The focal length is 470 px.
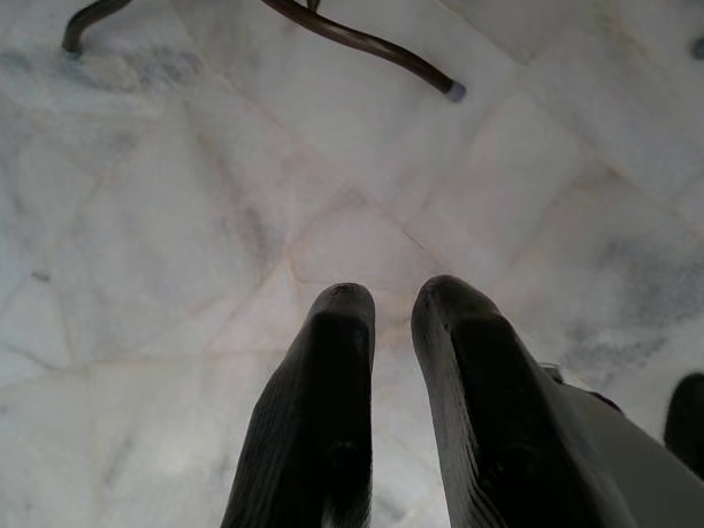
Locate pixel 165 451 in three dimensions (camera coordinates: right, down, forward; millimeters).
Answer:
(-287, 288, 718)

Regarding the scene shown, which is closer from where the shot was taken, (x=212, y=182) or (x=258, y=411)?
(x=258, y=411)

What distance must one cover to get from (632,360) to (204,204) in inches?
26.01

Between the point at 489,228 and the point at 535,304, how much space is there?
12.3 centimetres

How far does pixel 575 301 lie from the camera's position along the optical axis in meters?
0.633

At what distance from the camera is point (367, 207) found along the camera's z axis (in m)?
0.695

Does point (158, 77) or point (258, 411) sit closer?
point (258, 411)

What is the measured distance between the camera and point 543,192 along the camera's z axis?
65.3cm

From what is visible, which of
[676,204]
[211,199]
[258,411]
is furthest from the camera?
[211,199]

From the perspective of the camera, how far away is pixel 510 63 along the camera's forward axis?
2.221 ft

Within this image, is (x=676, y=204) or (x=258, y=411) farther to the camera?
(x=676, y=204)

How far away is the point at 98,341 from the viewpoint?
2.479 feet

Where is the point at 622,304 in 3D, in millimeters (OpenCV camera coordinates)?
(368, 55, 623)

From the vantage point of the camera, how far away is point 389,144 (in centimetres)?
69.6

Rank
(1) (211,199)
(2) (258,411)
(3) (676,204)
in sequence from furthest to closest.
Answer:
1. (1) (211,199)
2. (3) (676,204)
3. (2) (258,411)

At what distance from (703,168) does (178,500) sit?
894mm

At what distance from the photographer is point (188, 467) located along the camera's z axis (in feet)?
2.328

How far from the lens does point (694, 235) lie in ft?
2.028

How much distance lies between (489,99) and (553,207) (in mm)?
183

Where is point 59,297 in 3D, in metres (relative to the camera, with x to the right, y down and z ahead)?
(-0.486, 0.056, 0.782)

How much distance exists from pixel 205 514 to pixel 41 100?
0.760m

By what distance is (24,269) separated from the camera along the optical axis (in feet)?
2.642

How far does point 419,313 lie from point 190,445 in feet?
2.367
